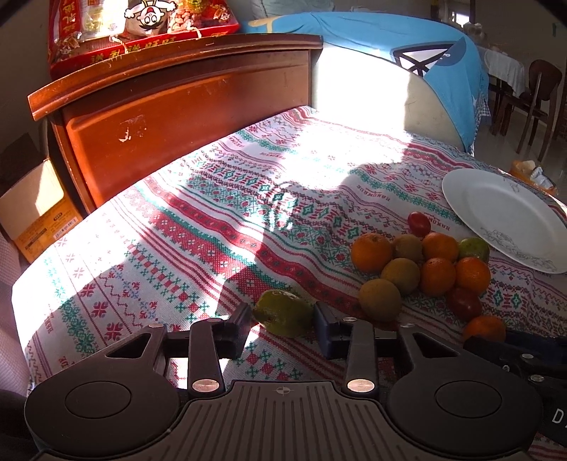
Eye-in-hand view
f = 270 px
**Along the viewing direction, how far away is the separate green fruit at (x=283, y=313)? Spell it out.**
five inches

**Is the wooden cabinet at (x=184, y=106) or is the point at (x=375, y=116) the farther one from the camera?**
the point at (x=375, y=116)

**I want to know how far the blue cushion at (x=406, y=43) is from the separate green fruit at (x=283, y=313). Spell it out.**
eighteen inches

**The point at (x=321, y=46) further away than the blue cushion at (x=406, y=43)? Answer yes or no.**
yes

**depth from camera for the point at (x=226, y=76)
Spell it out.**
twelve inches

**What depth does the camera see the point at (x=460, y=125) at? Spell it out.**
thirteen inches

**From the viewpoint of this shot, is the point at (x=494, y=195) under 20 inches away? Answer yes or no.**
yes

